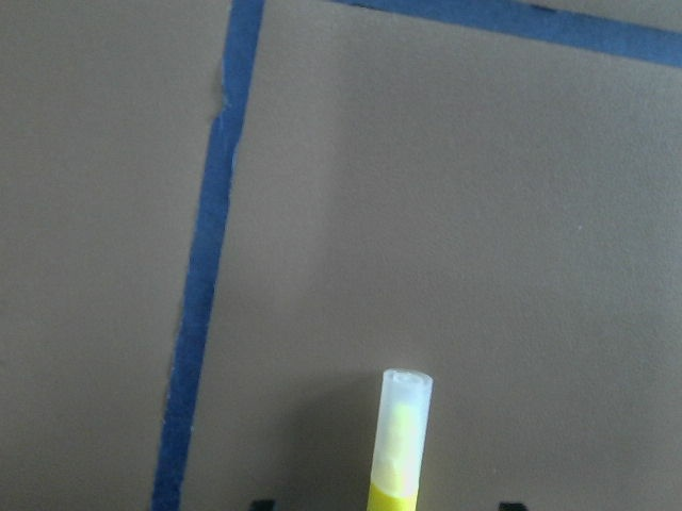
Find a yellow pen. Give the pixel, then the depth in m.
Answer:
(401, 446), 0.157 m

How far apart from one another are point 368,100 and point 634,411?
13.4 centimetres

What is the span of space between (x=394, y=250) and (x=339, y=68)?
6.0cm

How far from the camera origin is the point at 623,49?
0.152m

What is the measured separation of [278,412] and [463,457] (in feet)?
0.208

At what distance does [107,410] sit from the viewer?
165 mm

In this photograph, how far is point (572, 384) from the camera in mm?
162

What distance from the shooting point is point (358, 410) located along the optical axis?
6.46 inches

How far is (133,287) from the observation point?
0.529ft

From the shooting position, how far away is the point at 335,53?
15.3cm

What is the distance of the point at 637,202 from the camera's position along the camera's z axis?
0.156 m

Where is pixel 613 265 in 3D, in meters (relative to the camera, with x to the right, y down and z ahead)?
(0.087, 0.004, 0.158)

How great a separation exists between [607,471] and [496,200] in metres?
0.099

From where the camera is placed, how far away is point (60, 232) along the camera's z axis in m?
0.160

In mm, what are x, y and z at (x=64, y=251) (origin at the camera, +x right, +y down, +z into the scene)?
(-91, -1, 160)
